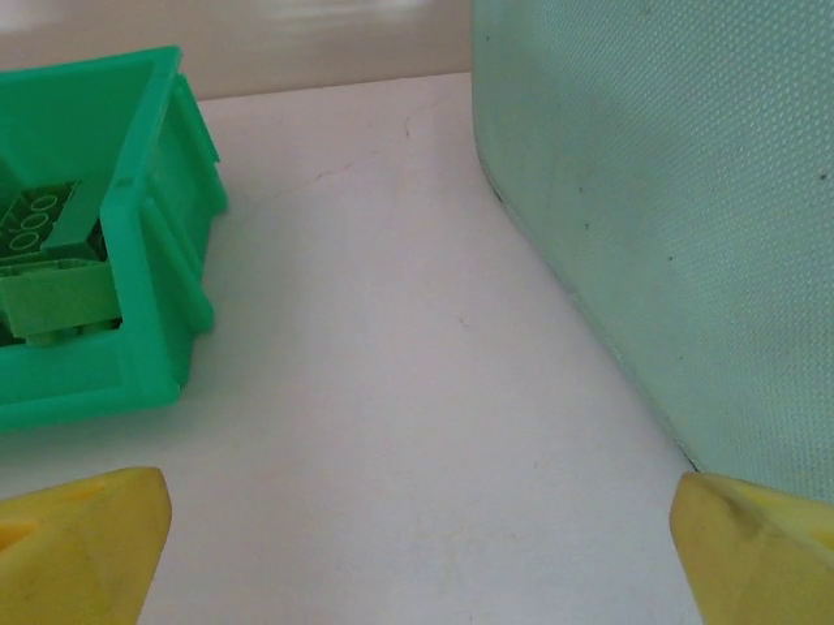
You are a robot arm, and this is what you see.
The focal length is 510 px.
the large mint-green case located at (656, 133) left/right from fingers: 6.1 cm to the right
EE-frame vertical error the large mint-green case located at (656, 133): 5.4 cm up
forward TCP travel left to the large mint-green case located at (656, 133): 7.1 cm
